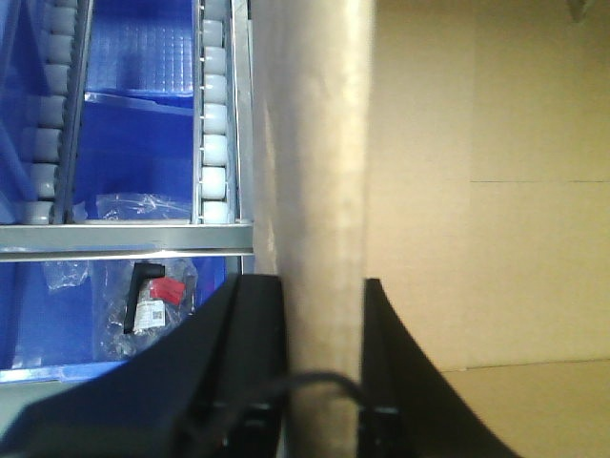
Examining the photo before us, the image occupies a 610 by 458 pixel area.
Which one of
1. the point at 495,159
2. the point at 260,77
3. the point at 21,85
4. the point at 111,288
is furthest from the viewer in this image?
the point at 111,288

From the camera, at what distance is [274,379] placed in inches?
3.28

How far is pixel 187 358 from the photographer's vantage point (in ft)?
0.260

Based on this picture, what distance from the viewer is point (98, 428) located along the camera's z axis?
2.27 inches

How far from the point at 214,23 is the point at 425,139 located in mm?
354

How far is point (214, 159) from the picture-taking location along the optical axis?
1.575ft

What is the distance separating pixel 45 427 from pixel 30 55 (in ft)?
1.487

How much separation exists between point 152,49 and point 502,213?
84.6 cm

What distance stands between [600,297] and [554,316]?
0.133 feet

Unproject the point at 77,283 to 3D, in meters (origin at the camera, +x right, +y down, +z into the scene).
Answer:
(-0.393, 0.141, 0.859)

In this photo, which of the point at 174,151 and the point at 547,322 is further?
the point at 174,151

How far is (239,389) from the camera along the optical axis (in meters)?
0.080

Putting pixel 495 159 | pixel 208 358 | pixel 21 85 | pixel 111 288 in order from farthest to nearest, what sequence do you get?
1. pixel 111 288
2. pixel 21 85
3. pixel 495 159
4. pixel 208 358

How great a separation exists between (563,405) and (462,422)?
27.5cm

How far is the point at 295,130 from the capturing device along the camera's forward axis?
0.272 ft

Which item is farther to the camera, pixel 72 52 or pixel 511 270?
pixel 72 52

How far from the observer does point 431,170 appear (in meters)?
0.324

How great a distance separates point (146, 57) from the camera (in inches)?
38.13

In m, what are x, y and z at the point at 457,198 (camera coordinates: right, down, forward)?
(0.113, -0.005, 0.328)

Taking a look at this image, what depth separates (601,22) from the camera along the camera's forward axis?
332mm

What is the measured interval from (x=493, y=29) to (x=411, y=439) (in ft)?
1.081

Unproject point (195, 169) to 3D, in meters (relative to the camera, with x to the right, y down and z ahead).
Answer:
(-0.102, -0.038, 0.490)
